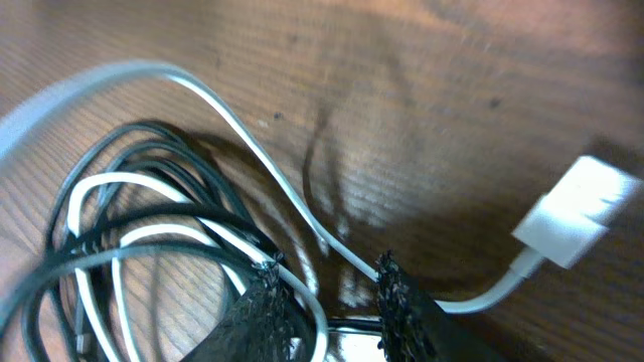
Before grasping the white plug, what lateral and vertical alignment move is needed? 6.6 cm to the right / 2.2 cm up
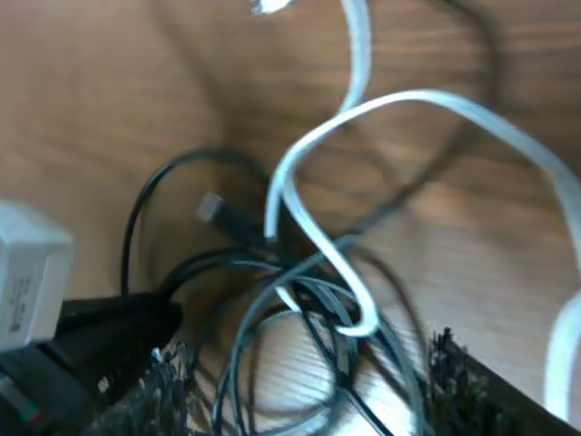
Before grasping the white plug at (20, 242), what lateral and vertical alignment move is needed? 8.1 cm to the left / 1.7 cm up
